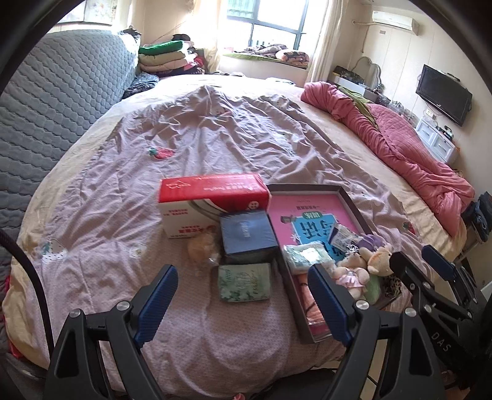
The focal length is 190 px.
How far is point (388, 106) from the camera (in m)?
1.699
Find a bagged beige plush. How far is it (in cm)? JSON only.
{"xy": [204, 249], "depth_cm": 26.8}
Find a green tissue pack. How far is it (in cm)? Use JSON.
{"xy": [244, 281], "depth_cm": 25.6}
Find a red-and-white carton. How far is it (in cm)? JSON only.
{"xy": [209, 202], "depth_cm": 27.8}
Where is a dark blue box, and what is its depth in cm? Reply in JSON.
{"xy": [247, 237], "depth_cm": 26.5}
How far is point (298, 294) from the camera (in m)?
0.242
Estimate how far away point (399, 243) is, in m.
0.346
